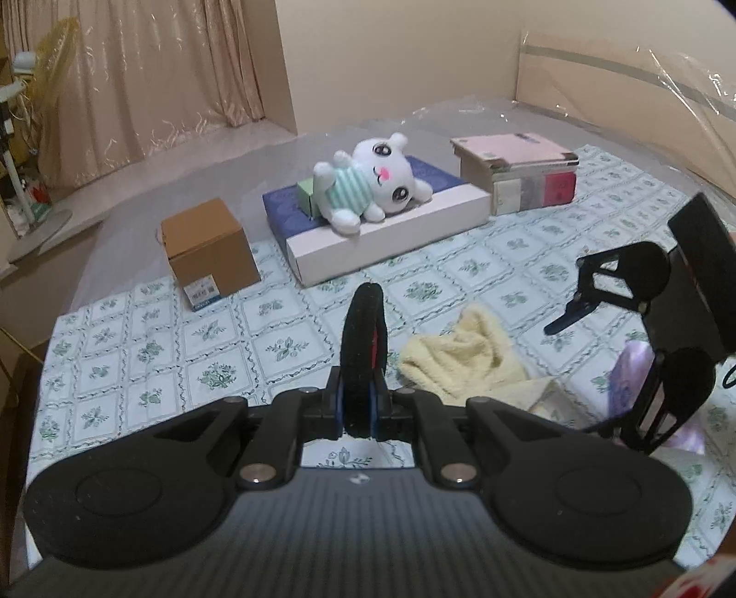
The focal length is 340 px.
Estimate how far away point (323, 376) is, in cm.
38.6
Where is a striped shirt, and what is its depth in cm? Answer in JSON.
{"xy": [351, 194], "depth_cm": 48.7}
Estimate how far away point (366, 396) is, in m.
0.112
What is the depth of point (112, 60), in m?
1.167
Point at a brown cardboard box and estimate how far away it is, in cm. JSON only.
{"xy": [208, 250], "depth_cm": 46.2}
